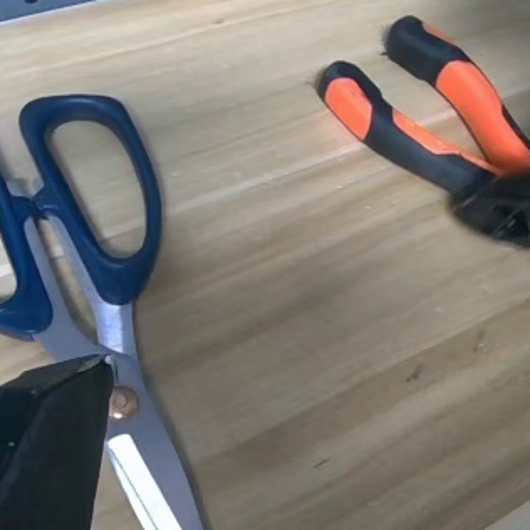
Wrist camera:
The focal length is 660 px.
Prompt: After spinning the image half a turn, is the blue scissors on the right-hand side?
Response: yes

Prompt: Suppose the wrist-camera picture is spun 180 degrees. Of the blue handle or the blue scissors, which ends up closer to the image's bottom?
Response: the blue handle

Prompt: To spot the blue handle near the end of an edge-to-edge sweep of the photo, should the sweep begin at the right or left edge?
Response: right

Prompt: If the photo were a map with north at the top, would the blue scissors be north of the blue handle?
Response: no

